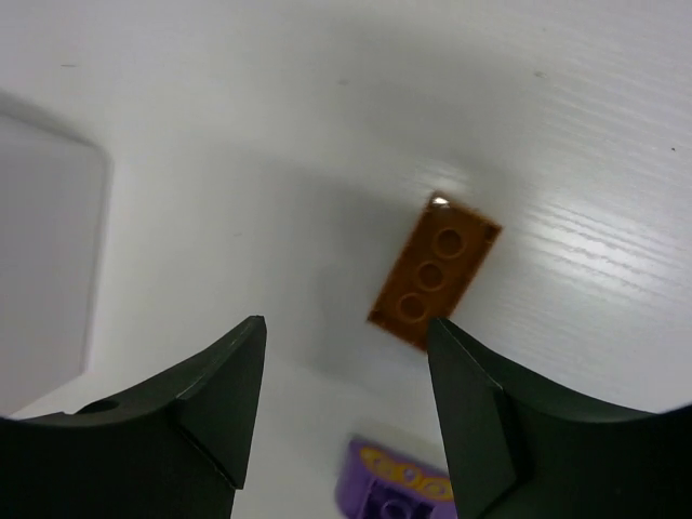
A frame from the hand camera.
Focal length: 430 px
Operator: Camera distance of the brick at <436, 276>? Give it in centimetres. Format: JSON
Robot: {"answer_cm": 18.2}
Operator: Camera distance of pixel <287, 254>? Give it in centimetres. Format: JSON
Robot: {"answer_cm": 20.7}
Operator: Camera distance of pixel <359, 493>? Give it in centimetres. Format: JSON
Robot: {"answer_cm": 19.9}
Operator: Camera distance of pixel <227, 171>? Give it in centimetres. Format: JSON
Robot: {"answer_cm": 20.6}
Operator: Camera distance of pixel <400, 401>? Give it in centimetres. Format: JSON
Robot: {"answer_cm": 20.6}
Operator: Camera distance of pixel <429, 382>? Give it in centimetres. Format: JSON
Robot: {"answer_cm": 20.0}
